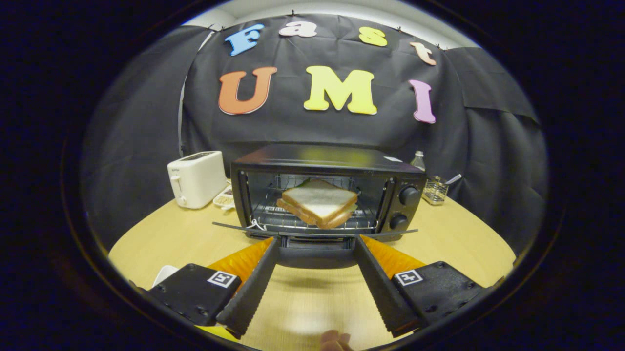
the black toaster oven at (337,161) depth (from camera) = 25cm
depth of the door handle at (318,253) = 14cm
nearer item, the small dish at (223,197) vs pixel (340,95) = the small dish at (223,197)
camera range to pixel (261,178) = 32cm
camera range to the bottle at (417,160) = 44cm
